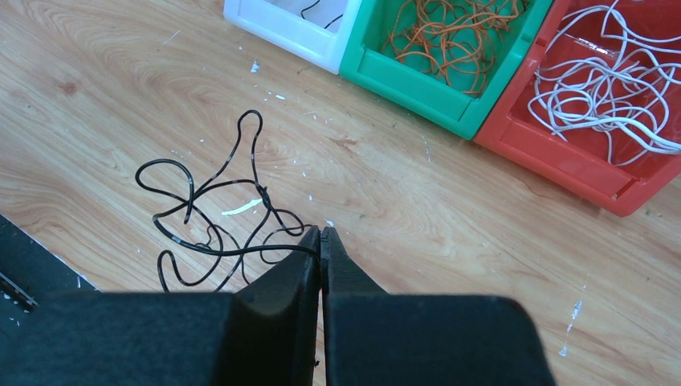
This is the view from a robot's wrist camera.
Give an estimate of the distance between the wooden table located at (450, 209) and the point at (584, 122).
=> 0.120m
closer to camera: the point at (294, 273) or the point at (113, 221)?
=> The point at (294, 273)
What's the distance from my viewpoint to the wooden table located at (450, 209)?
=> 0.276m
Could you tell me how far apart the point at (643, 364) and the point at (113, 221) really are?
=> 0.405m
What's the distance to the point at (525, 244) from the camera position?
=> 0.266m
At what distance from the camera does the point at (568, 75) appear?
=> 0.290m
